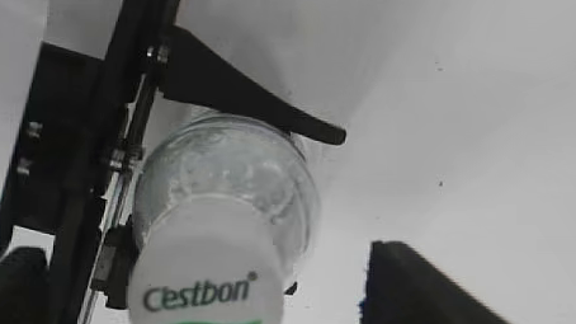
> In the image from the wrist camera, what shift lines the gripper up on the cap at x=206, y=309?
left by 0.1 centimetres, down by 0.3 centimetres
